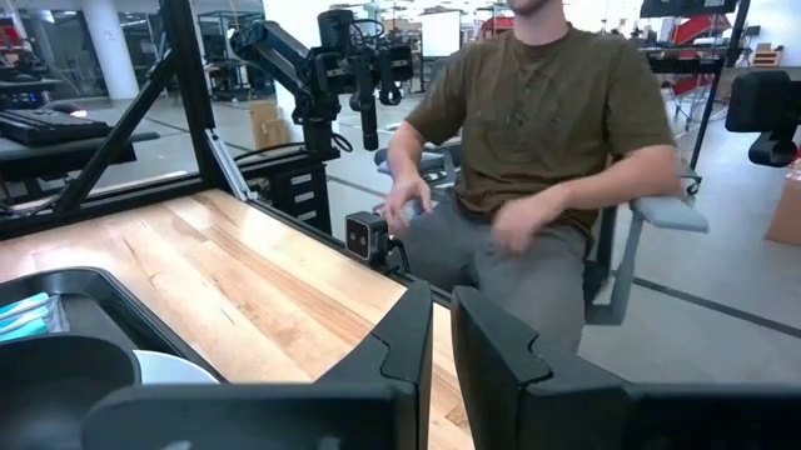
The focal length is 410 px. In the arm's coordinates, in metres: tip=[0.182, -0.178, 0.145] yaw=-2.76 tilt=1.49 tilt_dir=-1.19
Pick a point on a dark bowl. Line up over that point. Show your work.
Dark bowl: pixel (65, 369)
Spot straight below the gripper: below the image
Error right in the image ≈ -0.212 m
Error up in the image ≈ 0.090 m
Image right, in the arm's axes = (cos(yaw), sin(yaw)) = (cos(-2.76), sin(-2.76)) = (-0.928, -0.372)
Image up, in the arm's axes = (-sin(yaw), cos(yaw)) = (0.372, -0.928)
Move = error right × image right + error up × image up = -0.212 × (-0.928, -0.372) + 0.090 × (0.372, -0.928) = (0.230, -0.005) m
Goal = tip + move = (0.182, -0.178) + (0.230, -0.005) = (0.412, -0.183) m
Distance to move = √(0.230² + (-0.005)²) = 0.230 m
Already lined up (within 0.02 m)? 0.230 ≥ 0.02, so no
